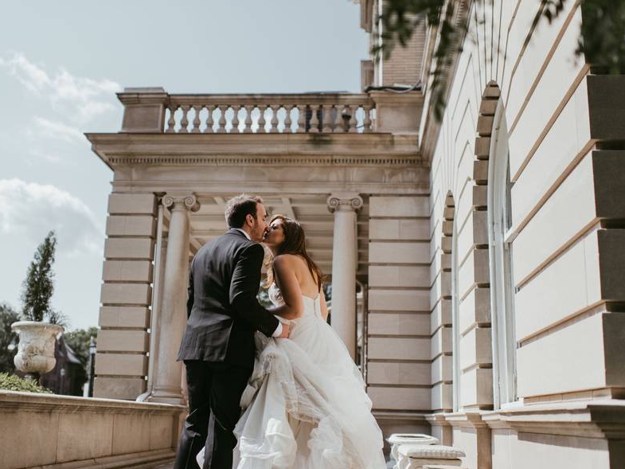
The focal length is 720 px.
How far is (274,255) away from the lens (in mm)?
5836

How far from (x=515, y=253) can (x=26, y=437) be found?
503 centimetres

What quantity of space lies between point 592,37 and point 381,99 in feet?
50.2

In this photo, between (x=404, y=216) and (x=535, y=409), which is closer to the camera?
(x=535, y=409)

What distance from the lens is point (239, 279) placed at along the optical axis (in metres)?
4.93

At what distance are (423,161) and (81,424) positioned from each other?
1013 centimetres

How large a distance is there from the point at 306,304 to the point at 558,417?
2066 mm

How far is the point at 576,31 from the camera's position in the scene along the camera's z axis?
464 centimetres

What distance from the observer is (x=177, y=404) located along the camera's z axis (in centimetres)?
1526

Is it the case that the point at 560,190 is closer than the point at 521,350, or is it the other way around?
the point at 560,190

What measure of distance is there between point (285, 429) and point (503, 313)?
14.1ft

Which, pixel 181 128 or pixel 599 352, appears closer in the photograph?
pixel 599 352

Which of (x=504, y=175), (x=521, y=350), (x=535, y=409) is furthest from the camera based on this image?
(x=504, y=175)

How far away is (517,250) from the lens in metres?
6.42

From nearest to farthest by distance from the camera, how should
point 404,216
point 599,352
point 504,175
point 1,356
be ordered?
1. point 599,352
2. point 504,175
3. point 404,216
4. point 1,356

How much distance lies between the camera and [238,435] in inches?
196

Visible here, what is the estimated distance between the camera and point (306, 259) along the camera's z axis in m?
5.67

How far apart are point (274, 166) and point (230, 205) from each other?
36.7ft

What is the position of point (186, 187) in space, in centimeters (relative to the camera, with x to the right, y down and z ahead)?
(-293, -109, 1660)

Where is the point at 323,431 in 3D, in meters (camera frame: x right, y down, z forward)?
(0.08, 1.39, 5.07)

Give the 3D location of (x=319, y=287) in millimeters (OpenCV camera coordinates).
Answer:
(58, 432, 5895)

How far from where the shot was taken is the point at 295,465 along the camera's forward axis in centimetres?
509

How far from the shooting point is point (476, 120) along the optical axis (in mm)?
9007
